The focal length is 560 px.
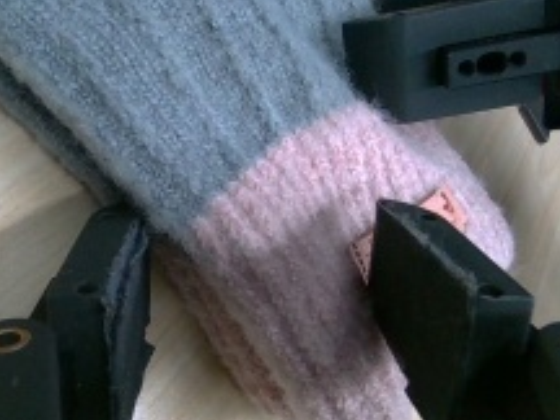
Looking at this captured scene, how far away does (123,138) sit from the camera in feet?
0.32

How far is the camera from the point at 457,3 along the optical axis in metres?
0.12

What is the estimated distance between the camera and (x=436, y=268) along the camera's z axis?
8.1 cm

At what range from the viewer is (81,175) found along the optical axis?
0.10 meters

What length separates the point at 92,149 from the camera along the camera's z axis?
0.10 metres

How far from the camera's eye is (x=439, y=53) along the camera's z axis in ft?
0.40

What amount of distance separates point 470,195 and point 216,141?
5.8 centimetres

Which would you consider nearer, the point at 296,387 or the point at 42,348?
the point at 42,348

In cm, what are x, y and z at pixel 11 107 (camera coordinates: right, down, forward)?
(-4.8, -1.8, 9.6)

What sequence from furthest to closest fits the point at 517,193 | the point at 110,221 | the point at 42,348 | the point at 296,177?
the point at 517,193, the point at 296,177, the point at 110,221, the point at 42,348

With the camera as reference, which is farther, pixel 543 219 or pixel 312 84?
pixel 543 219

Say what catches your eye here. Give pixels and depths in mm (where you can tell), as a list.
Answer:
- pink cuff (273,338): 105 mm
- small orange label (442,200)

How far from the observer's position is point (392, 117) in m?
0.13

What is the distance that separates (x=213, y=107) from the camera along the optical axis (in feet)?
0.35

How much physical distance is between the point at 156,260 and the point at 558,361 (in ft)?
0.24

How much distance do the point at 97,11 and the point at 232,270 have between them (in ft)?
0.17

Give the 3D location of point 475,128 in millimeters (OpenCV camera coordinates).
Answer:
(76, -32, 233)
